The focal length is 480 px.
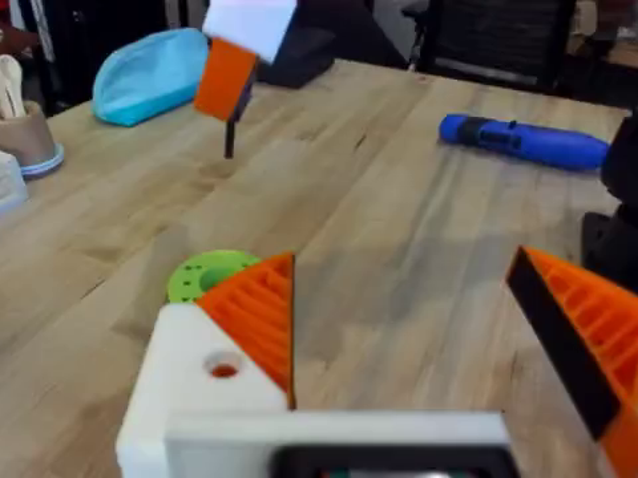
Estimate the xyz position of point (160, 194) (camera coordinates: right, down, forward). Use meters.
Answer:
(-0.178, -0.050, 0.530)

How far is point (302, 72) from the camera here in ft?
2.663

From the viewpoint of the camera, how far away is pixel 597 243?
1.456ft

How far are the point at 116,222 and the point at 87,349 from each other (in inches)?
6.68

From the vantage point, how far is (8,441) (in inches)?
11.35

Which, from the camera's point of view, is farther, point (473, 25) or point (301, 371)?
point (473, 25)

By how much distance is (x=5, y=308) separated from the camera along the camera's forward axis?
0.376 metres

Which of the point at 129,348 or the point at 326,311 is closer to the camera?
the point at 129,348

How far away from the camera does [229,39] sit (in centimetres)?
19.5

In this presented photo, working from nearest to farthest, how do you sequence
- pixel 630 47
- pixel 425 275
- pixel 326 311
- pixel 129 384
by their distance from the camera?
pixel 129 384, pixel 326 311, pixel 425 275, pixel 630 47

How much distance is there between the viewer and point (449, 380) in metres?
0.358

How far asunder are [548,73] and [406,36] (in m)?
0.856

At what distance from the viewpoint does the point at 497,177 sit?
61.6 cm

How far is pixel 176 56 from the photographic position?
0.712 m

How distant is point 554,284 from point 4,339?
0.374 meters

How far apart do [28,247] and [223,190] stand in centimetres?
20.7

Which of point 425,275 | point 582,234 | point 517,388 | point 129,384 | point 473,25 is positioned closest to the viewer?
point 129,384

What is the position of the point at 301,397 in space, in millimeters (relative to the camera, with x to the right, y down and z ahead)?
(-13, 110, 335)

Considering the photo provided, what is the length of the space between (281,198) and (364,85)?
0.406 meters

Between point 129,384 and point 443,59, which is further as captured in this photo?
point 443,59

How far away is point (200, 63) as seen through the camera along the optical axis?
0.749 metres

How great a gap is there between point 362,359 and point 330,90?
1.866 ft

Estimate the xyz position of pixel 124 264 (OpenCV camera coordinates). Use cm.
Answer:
(-17.8, 2.4, 43.1)
